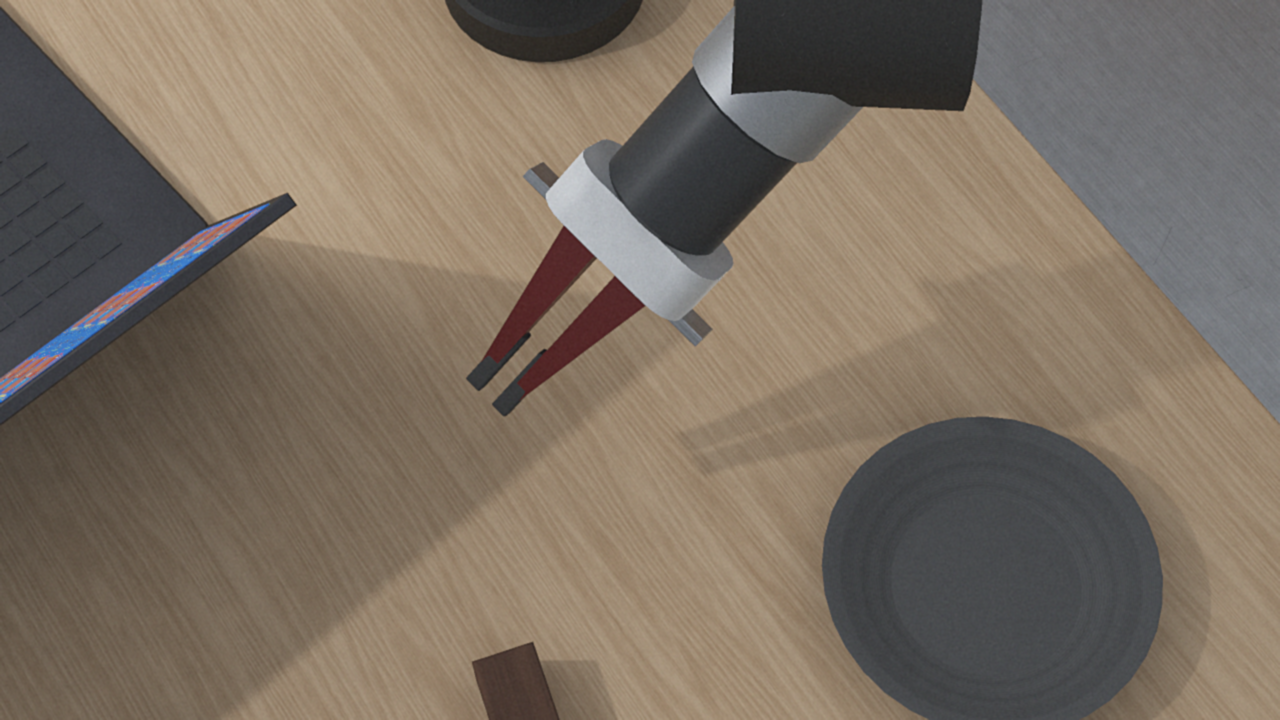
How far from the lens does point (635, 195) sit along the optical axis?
987 millimetres

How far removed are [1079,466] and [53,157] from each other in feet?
2.076

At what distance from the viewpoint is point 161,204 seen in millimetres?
1234

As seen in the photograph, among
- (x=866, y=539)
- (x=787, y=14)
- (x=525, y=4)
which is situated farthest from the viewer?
(x=525, y=4)

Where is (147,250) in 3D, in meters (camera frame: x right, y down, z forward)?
(-0.290, -0.065, 1.220)

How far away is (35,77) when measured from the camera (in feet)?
4.183

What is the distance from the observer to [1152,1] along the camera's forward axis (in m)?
2.317

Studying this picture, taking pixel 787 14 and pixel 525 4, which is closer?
pixel 787 14

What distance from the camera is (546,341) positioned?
1.206 meters

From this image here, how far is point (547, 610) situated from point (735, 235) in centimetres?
26.0

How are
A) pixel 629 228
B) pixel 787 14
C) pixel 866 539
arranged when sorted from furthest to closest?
pixel 866 539 > pixel 629 228 > pixel 787 14

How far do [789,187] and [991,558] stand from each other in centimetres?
26.2

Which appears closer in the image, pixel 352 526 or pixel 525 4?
pixel 352 526

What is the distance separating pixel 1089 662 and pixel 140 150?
638 millimetres

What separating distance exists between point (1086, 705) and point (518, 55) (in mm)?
522

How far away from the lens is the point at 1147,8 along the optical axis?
91.05 inches

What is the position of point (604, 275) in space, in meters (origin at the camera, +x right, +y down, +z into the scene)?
(-0.021, -0.050, 1.226)

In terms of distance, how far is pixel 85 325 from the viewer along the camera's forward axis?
1.102 m

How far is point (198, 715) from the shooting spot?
3.629ft

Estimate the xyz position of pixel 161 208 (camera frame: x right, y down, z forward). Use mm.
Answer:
(-285, -90, 1233)

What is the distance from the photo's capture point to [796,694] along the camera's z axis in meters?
1.111

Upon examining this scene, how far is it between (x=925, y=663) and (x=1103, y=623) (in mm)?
100
